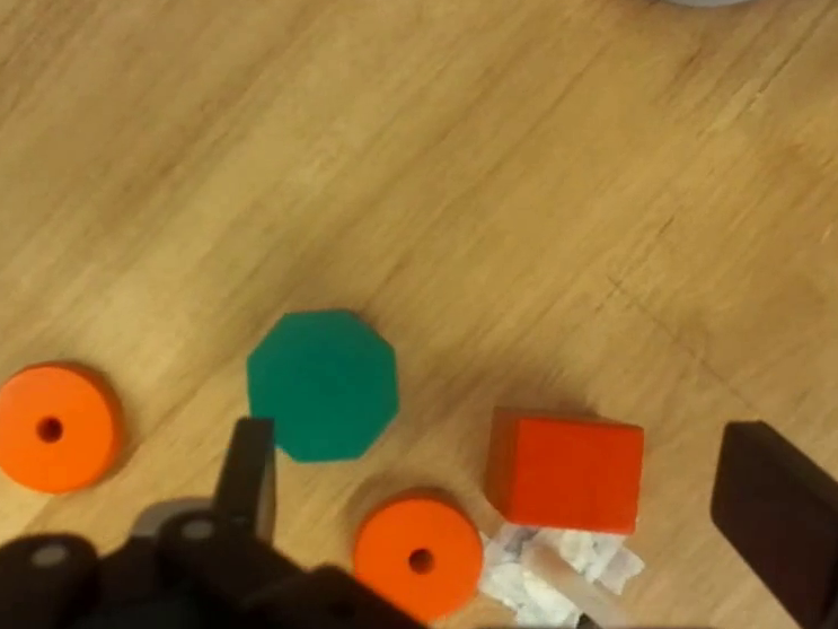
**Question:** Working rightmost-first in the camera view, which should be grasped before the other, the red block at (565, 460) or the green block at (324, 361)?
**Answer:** the red block

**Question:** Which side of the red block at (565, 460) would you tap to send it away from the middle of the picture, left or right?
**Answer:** left

